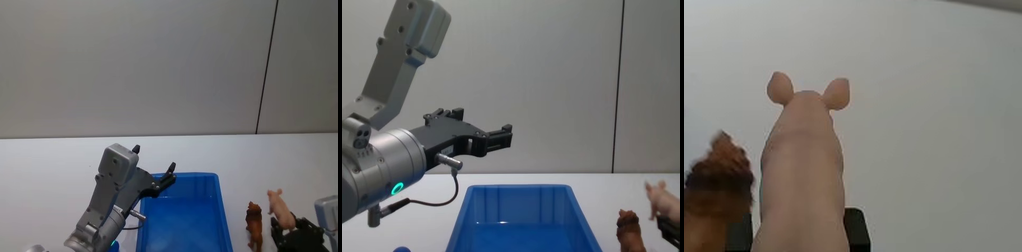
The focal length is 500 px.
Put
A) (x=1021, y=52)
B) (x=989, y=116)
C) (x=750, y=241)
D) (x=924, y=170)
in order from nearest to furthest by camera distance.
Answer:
(x=750, y=241)
(x=924, y=170)
(x=989, y=116)
(x=1021, y=52)

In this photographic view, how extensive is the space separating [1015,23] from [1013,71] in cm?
9.2

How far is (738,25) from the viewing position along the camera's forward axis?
17.25 inches

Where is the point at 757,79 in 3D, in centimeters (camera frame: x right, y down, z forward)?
(-7.4, -3.6, 38.2)

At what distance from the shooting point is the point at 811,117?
0.178 m

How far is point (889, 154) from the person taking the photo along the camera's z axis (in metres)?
0.344

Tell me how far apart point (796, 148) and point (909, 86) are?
25.4 cm

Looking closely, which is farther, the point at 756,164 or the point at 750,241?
the point at 756,164

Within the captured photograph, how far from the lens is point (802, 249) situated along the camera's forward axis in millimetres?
148

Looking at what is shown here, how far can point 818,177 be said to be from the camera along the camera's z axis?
0.162m

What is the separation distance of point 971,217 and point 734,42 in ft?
0.769

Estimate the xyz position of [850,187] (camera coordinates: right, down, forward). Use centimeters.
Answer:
(-0.2, 3.8, 31.4)

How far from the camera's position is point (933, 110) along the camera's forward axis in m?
0.390

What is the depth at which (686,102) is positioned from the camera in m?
0.346

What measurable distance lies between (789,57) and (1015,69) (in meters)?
0.197

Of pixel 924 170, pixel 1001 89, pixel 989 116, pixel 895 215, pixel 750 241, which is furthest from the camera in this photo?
pixel 1001 89

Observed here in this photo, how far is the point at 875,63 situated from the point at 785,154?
0.891ft

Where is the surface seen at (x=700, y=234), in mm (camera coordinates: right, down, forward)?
(-62, 45, 201)

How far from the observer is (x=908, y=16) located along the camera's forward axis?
49.9 centimetres

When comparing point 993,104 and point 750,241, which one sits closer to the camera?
point 750,241

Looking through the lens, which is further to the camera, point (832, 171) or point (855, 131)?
point (855, 131)

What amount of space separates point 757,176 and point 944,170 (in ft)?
0.405

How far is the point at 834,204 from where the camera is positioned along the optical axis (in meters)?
0.160
